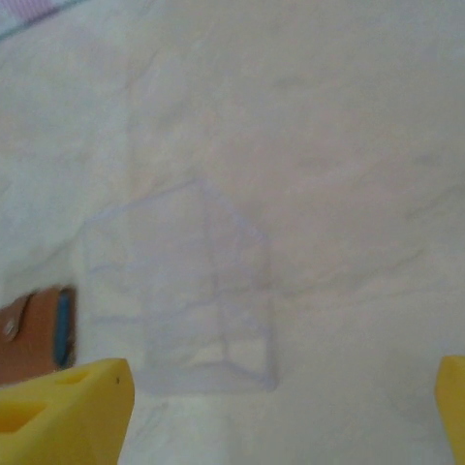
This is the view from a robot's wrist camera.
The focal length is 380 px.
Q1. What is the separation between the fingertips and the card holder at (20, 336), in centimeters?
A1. 32.6cm.

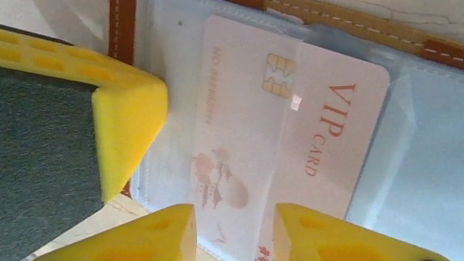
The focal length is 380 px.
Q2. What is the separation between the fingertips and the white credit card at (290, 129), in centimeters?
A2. 3.3cm.

